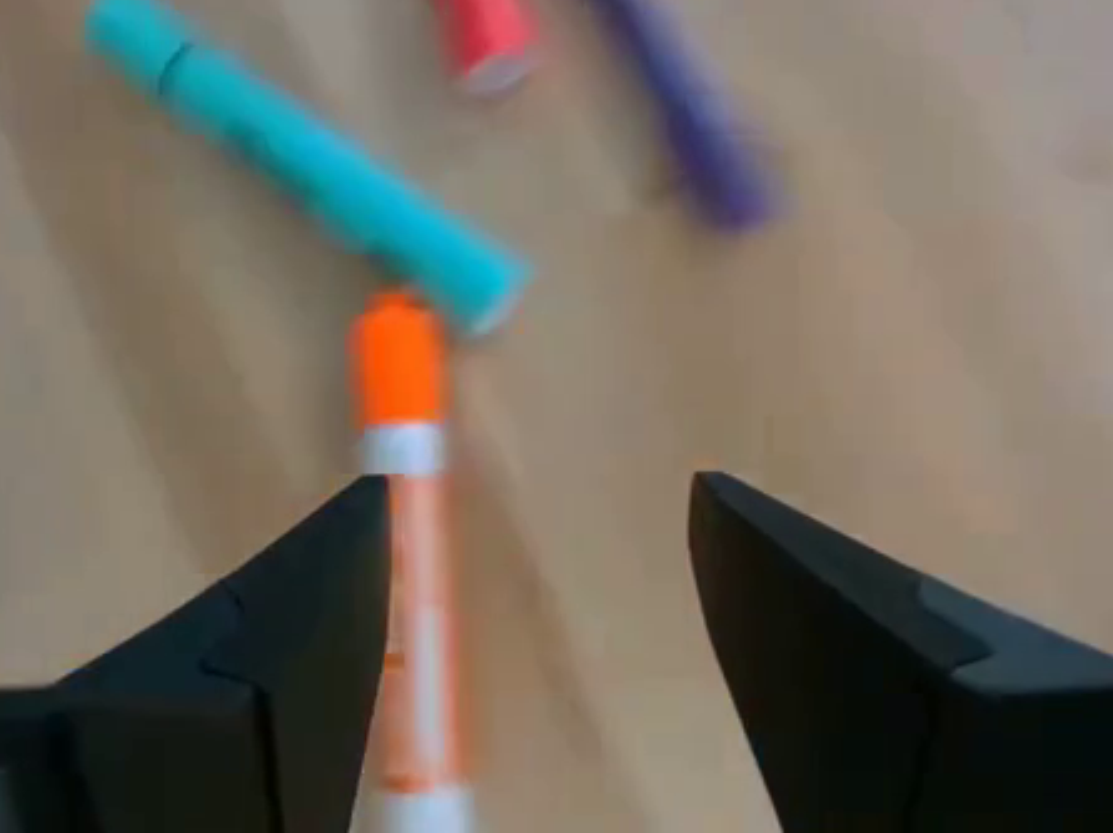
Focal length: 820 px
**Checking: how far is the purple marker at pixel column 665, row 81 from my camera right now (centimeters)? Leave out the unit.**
18.1

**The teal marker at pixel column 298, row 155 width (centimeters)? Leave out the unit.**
1.8

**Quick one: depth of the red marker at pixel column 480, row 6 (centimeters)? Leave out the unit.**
17.7

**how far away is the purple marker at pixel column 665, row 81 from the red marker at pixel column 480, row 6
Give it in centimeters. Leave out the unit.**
4.4

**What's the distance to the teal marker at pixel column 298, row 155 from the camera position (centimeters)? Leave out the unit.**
18.5

